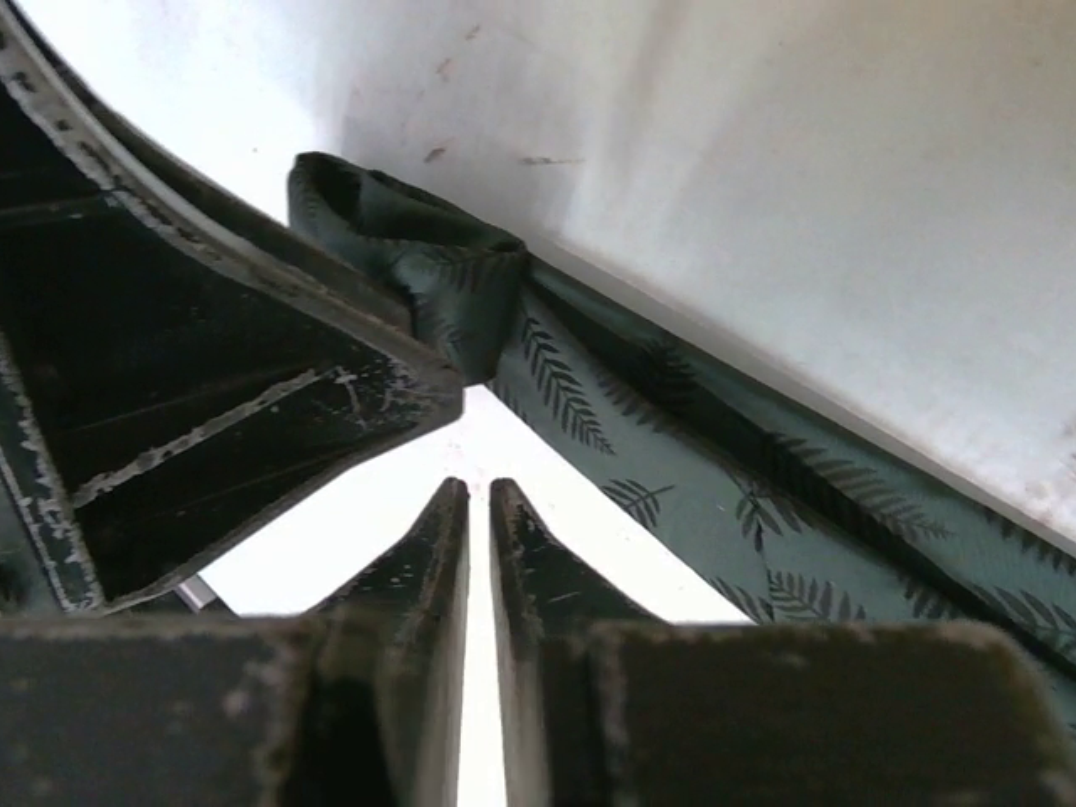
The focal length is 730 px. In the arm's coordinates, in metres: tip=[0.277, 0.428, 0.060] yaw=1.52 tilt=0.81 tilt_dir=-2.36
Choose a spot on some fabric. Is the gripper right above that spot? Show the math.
Fabric: pixel (817, 530)
Where the gripper would land: (575, 431)
Gap right in the picture ≈ 0.058 m
Gap up in the picture ≈ -0.008 m
Picture right, in the arm's axes = (cos(yaw), sin(yaw)) = (cos(1.52), sin(1.52)) = (0.051, 0.999)
Picture up, in the arm's axes = (-sin(yaw), cos(yaw)) = (-0.999, 0.051)
Move = gap right · picture right + gap up · picture up = 0.058 · (0.051, 0.999) + (-0.008) · (-0.999, 0.051) = (0.011, 0.058) m
New position = tip + move = (0.277, 0.428) + (0.011, 0.058) = (0.288, 0.486) m
Distance to move = √(0.011² + 0.058²) = 0.059 m
Lined up (within 0.02 m)? 0.059 ≥ 0.02, so no
